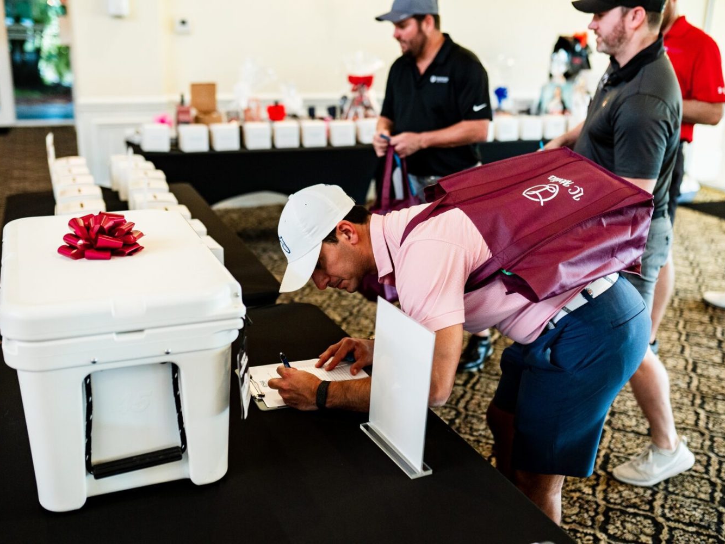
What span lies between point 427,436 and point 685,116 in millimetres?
1972

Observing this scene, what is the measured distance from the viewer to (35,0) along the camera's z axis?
1026 cm

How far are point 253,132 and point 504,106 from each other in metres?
1.96

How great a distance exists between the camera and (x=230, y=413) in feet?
4.56

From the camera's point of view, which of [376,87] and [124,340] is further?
[376,87]

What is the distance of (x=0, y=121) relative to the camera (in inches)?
369

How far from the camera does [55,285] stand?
3.33 ft

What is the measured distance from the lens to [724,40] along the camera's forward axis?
259 inches

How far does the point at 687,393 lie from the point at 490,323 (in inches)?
70.4

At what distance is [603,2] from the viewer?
6.79ft

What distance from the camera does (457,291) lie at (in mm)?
1239

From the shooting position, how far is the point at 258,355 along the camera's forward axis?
1629mm

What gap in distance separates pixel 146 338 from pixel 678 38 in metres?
2.55

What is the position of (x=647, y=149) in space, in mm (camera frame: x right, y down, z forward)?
(791, -340, 2014)

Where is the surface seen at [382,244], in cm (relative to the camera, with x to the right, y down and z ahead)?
(4, -5, 140)

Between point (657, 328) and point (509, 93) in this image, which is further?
point (509, 93)

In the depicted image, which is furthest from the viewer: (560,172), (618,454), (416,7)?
(416,7)

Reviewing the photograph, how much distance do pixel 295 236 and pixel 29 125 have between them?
9785 millimetres

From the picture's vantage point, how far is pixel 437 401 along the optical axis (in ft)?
4.10

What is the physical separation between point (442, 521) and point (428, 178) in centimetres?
219

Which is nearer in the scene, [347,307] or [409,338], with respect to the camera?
[409,338]

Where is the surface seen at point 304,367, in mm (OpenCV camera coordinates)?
(-124, 205, 1561)

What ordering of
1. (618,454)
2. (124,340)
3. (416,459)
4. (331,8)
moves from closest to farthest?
(124,340), (416,459), (618,454), (331,8)
